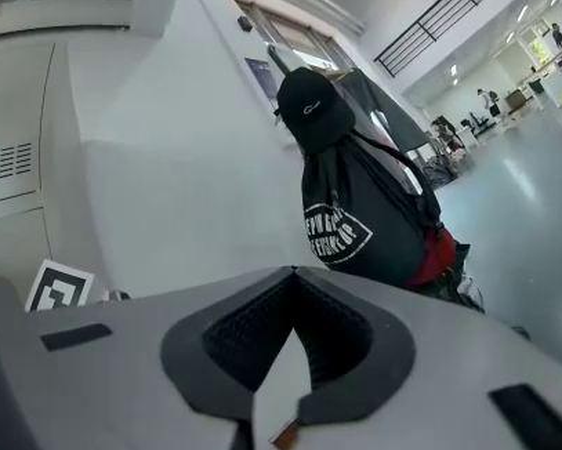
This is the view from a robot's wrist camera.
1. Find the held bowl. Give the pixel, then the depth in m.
This photo doesn't show any held bowl.
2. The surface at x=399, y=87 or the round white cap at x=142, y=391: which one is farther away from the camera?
I'd need a view that shows the round white cap, and this one doesn't.
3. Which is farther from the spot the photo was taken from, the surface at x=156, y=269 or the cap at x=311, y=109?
The surface at x=156, y=269
